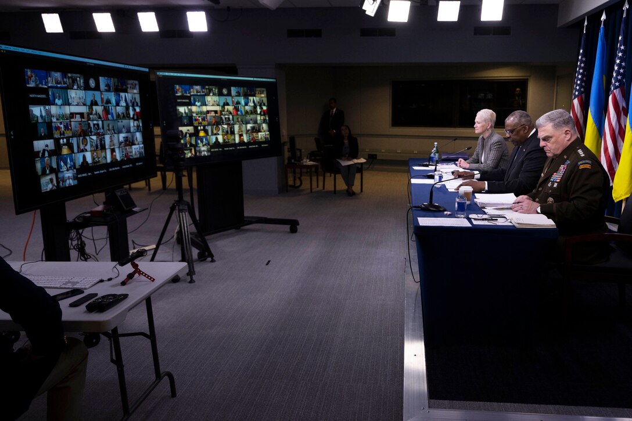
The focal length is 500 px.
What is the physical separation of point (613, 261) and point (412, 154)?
8002 mm

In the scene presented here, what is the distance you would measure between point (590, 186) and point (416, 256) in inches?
78.8

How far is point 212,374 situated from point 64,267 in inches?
37.2

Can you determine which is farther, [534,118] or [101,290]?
[534,118]

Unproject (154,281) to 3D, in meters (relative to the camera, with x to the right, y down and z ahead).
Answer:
(-0.68, 0.30, 2.10)

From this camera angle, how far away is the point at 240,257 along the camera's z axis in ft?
15.8

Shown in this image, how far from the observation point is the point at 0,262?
1.50 m

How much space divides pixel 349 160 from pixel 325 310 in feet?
15.5

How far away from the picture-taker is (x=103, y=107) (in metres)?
3.14

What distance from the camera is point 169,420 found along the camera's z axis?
7.55ft

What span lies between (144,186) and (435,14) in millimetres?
5782

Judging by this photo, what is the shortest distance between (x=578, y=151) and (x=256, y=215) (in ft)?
14.2

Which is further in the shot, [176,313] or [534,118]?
[534,118]

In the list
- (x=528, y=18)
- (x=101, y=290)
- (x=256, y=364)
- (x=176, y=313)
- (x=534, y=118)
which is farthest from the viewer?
(x=534, y=118)

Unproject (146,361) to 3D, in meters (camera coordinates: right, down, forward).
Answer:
(-0.96, 0.86, 2.85)

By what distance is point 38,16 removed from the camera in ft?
26.5

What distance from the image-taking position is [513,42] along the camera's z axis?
7211mm

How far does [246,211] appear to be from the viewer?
7.02 m

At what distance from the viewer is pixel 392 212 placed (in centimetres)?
679

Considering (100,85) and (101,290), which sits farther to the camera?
(100,85)

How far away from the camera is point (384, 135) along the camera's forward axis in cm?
1103

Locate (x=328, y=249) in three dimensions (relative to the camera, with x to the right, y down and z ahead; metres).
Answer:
(0.13, 0.39, 5.07)

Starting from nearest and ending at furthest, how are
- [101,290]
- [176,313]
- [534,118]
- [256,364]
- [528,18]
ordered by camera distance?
[101,290], [256,364], [176,313], [528,18], [534,118]
